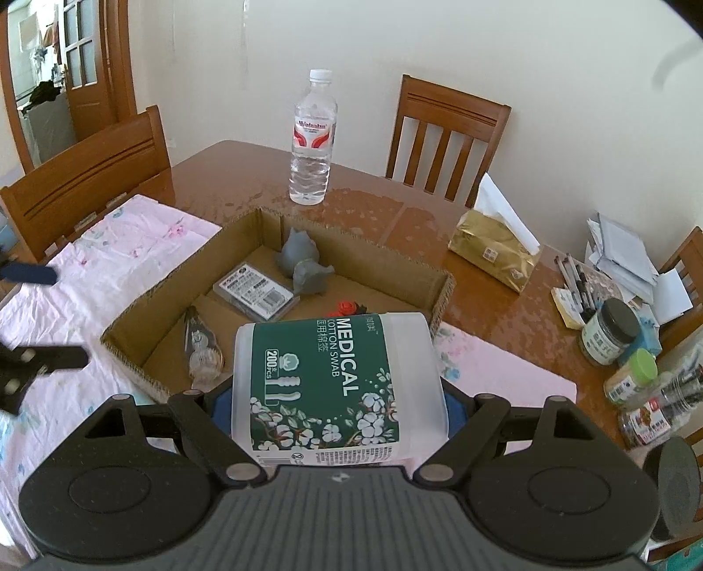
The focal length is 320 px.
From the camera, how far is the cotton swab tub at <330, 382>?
4.3 inches
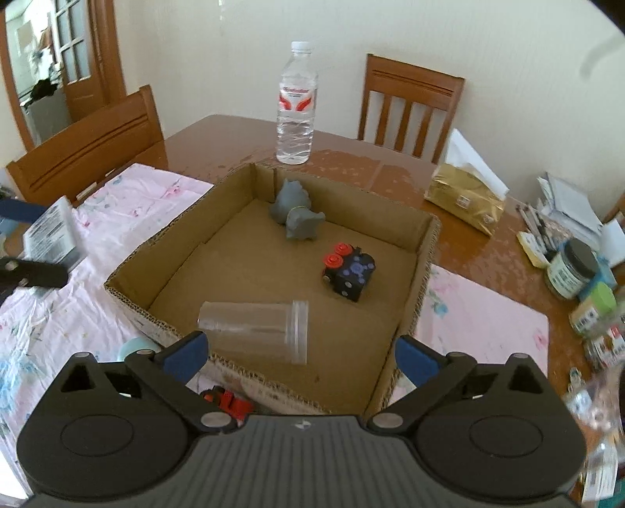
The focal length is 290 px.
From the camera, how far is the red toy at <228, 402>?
8.3 inches
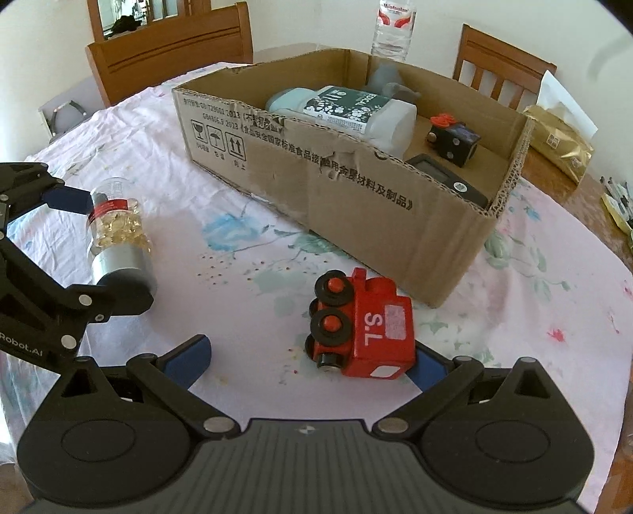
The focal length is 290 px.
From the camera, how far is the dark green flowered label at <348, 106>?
7.7 inches
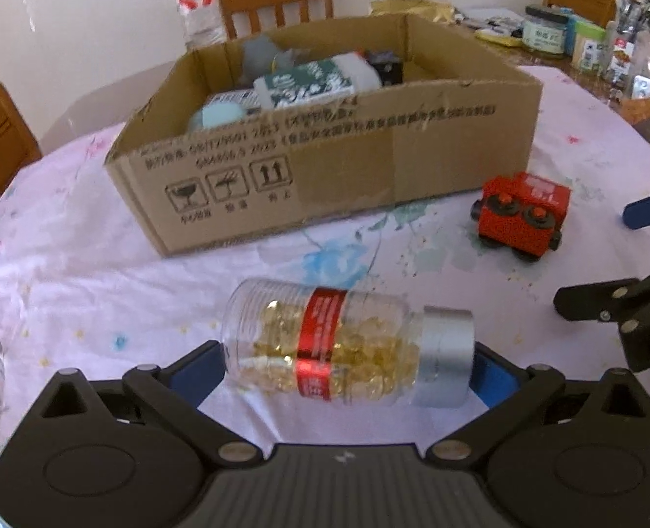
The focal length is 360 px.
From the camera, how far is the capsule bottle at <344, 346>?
4.8 inches
